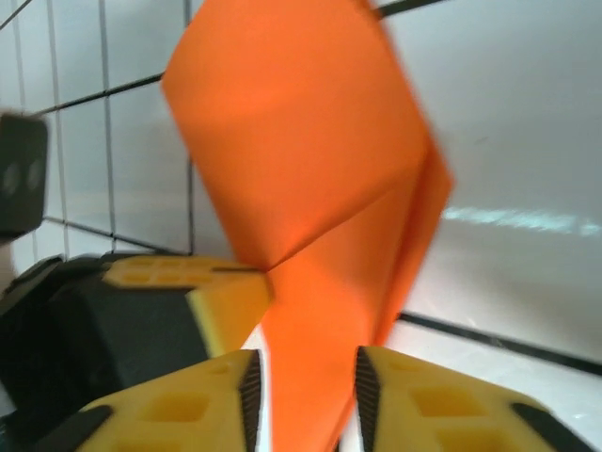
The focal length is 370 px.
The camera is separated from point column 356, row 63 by 12.7cm.
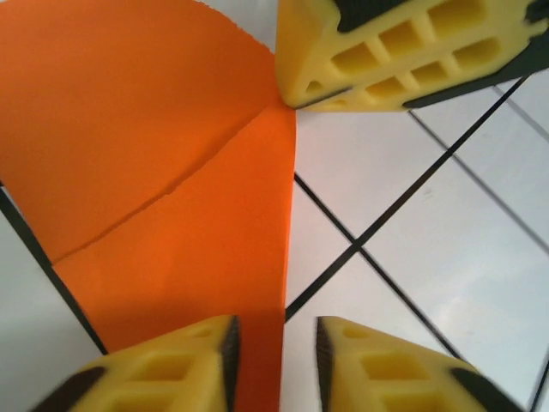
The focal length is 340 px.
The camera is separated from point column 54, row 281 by 10.9cm.
